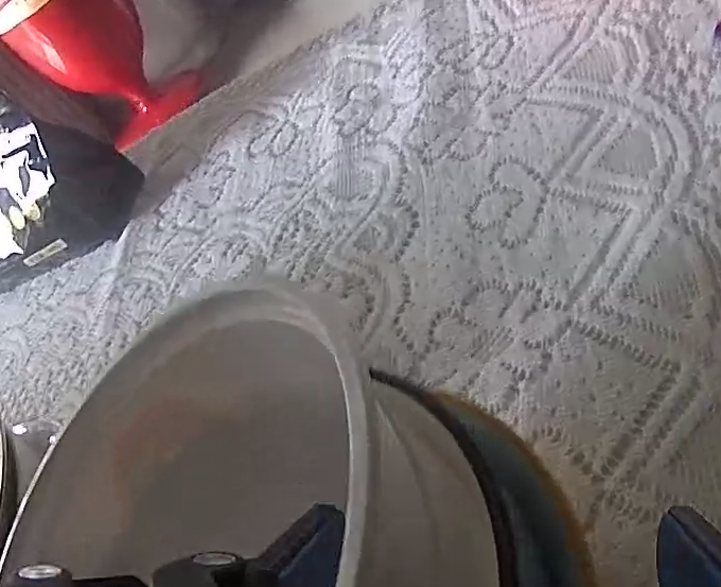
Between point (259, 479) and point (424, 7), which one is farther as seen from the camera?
point (424, 7)

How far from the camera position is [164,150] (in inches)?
22.73

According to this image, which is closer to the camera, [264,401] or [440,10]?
[264,401]

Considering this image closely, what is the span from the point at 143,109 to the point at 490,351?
4.957 feet

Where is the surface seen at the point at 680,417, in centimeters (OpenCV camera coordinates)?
(10.1, 4.0, 23.6)

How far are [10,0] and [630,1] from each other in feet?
4.283

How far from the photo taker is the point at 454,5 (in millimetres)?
473

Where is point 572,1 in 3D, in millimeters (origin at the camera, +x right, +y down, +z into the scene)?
(113, -165, 411)

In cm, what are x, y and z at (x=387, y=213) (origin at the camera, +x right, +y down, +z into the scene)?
(1.3, -3.8, 37.8)

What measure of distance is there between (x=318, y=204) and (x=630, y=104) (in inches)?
6.68

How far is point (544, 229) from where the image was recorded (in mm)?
318

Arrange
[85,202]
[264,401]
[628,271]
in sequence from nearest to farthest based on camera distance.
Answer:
1. [264,401]
2. [628,271]
3. [85,202]

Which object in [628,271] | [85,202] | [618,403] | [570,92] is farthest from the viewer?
[85,202]

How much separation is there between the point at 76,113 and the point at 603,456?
5.683ft

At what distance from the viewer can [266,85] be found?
21.55 inches

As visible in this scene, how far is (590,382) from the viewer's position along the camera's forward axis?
10.35 inches

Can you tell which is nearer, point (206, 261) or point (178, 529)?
point (178, 529)

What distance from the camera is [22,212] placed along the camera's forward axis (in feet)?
1.712

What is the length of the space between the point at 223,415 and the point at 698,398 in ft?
0.498

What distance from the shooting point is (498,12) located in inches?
17.45

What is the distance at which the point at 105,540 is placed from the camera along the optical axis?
17.6cm

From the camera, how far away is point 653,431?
0.782ft

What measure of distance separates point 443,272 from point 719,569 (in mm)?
249
